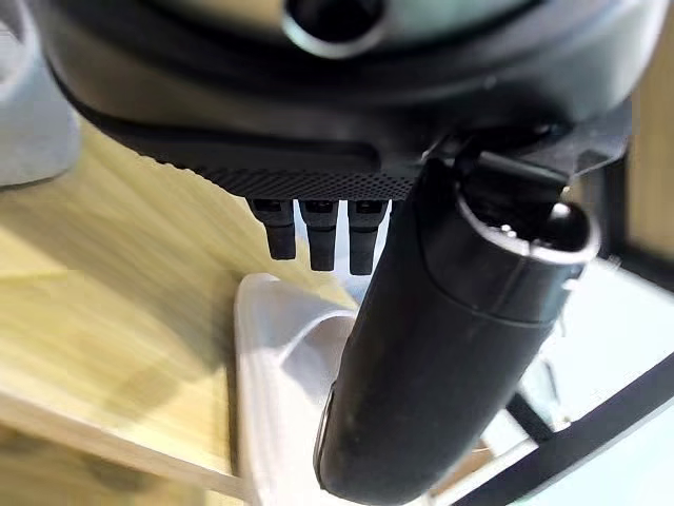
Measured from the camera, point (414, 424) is 7 cm away.
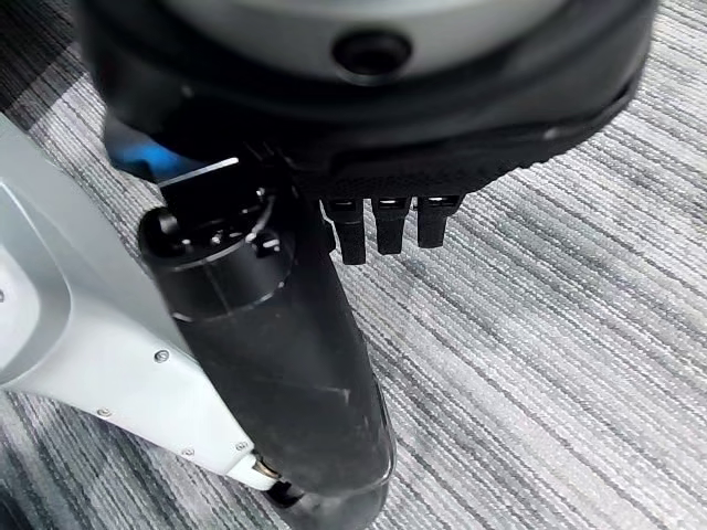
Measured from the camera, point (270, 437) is 8 cm away.
